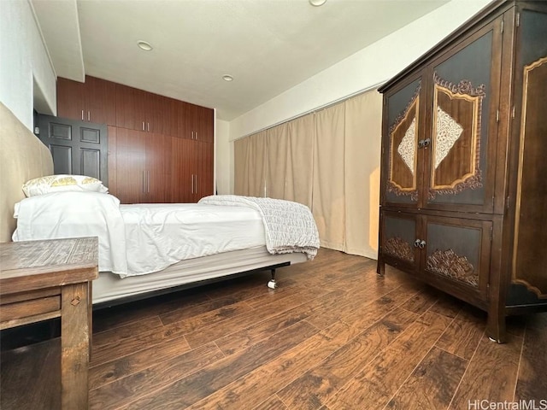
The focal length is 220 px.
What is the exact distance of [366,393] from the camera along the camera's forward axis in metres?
0.86

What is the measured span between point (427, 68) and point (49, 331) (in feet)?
9.43

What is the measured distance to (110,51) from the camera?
2799mm

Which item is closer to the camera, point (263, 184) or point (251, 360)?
point (251, 360)

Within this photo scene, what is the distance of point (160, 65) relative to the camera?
3.09 m

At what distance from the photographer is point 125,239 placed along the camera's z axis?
1.20m

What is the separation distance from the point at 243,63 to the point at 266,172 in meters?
1.90

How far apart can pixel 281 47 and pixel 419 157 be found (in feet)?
6.93

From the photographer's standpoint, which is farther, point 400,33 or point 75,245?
point 400,33

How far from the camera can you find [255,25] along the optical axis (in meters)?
2.35

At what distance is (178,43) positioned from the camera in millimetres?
2652

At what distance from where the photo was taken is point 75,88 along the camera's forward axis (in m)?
3.31

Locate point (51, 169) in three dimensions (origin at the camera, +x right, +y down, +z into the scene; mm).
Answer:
(-2312, -370, 2322)

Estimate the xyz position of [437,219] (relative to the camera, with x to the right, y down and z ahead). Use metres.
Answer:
(1.11, 0.10, 1.51)

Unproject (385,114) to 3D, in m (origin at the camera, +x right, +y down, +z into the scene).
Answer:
(1.05, -0.85, 2.09)

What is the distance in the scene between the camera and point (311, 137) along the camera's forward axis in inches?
140

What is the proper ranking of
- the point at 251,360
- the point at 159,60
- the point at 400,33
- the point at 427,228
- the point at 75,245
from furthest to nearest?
1. the point at 159,60
2. the point at 400,33
3. the point at 427,228
4. the point at 251,360
5. the point at 75,245

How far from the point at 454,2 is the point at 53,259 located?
3313 mm

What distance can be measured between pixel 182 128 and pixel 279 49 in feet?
7.92

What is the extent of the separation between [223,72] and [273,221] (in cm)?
266

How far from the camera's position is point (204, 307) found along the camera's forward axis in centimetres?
152

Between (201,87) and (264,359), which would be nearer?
(264,359)

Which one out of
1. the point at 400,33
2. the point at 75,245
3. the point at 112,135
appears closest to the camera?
the point at 75,245
